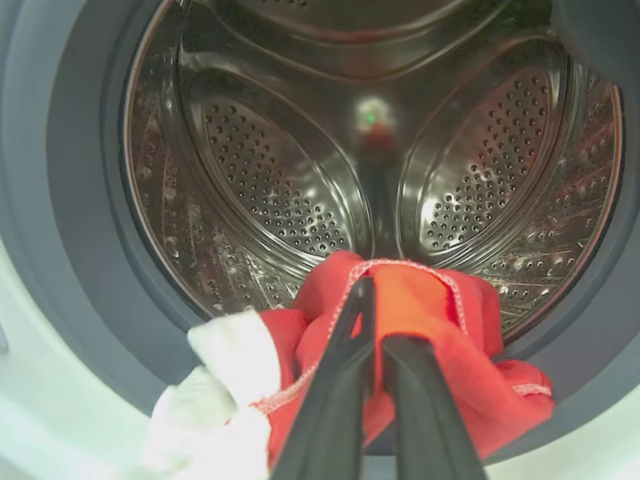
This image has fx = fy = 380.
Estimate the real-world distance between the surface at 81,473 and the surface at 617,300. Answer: Approximately 13.3 inches
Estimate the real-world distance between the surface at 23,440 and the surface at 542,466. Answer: Approximately 12.5 inches
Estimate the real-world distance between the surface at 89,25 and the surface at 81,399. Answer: Approximately 7.6 inches
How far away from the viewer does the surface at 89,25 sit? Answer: Approximately 5.7 inches
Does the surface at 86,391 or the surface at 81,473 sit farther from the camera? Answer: The surface at 81,473
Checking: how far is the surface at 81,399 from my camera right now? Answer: Approximately 9.1 inches
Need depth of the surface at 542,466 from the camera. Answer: Approximately 8.9 inches
